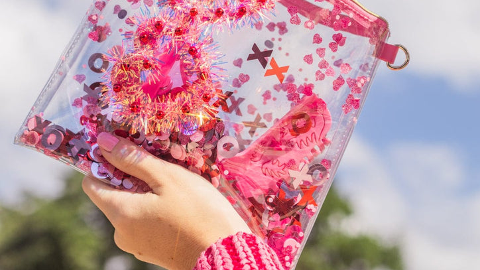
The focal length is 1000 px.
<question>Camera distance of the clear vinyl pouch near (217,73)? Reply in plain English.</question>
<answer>It's 733 millimeters away.</answer>
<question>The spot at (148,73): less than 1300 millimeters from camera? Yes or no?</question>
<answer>Yes</answer>
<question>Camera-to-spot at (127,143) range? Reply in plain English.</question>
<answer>Somewhere near 724 millimeters.</answer>
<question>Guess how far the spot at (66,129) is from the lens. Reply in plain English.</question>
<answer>Approximately 754 millimeters.</answer>
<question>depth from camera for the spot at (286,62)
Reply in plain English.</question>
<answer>It's roughly 765 millimeters from the lens.</answer>
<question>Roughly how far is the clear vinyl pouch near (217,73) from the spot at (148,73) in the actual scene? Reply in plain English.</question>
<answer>About 52 millimeters.</answer>
